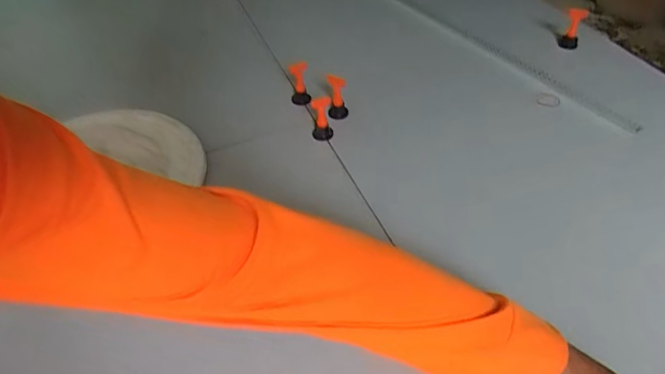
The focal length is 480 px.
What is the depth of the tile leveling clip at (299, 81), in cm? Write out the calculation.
Endpoints: (297, 62), (302, 105)
Physical span ≈ 7.3 cm
Apparent span = √((302 − 297)² + (105 − 62)²) = 43 px
Distance = focal length × physical span ÷ apparent span = 480 × 7.3 ÷ 43 = 81.5 cm
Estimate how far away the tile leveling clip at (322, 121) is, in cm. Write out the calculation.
Endpoints: (320, 97), (323, 140)
Physical span ≈ 6.7 cm
Apparent span = √((323 − 320)² + (140 − 97)²) = 43 px
Distance = focal length × physical span ÷ apparent span = 480 × 6.7 ÷ 43 = 74.8 cm
